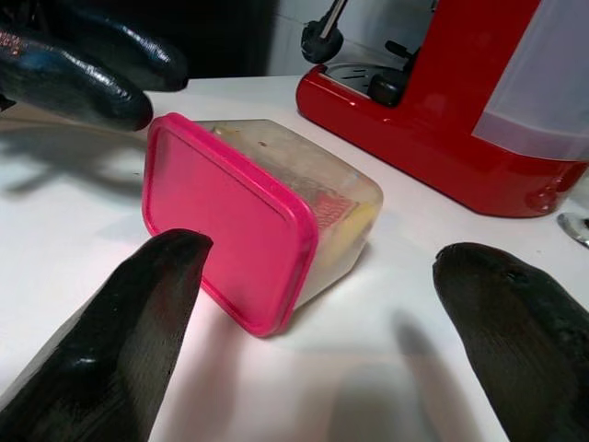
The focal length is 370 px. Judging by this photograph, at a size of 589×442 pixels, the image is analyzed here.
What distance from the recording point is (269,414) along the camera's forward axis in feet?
0.43

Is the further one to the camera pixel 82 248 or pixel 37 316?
pixel 82 248

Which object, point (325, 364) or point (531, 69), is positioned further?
point (531, 69)

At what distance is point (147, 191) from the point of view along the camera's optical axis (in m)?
0.17

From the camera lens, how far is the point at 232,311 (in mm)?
154

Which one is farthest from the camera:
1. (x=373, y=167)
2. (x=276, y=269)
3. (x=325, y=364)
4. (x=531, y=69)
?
(x=373, y=167)

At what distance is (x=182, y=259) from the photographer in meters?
0.08

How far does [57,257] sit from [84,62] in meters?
0.09

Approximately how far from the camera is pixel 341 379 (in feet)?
0.48

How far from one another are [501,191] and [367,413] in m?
0.22

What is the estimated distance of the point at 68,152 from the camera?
234 mm

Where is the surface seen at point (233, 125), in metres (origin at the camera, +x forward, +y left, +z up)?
(0.181, 0.029, 0.044)

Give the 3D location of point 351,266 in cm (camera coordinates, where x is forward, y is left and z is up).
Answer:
(18.6, -2.9, -2.5)

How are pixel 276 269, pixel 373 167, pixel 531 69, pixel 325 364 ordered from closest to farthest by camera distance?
pixel 276 269, pixel 325 364, pixel 531 69, pixel 373 167

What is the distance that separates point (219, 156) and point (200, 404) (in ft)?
0.28

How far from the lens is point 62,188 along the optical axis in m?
0.20

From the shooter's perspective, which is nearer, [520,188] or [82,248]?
[82,248]

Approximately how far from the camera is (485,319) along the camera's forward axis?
79 millimetres

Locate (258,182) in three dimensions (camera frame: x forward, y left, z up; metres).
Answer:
(0.124, 0.012, 0.011)

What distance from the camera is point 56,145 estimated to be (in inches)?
9.34

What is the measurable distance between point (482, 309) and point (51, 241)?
0.18 m

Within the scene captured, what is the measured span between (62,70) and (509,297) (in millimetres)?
146

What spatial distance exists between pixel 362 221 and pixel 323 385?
0.07m
